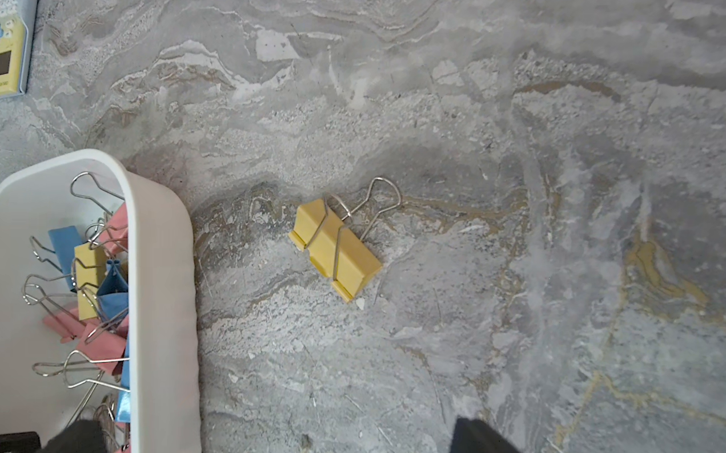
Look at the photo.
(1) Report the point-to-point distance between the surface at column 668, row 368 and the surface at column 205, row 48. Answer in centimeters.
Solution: About 30.1 cm.
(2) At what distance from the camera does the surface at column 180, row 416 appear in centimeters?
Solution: About 20.8 cm.
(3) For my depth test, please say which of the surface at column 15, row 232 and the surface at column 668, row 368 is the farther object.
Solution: The surface at column 15, row 232.
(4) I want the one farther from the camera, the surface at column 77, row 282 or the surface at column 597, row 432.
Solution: The surface at column 77, row 282.
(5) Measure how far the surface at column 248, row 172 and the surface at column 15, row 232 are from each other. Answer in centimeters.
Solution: About 18.8 cm.
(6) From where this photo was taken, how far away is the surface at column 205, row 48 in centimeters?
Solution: About 26.0 cm.
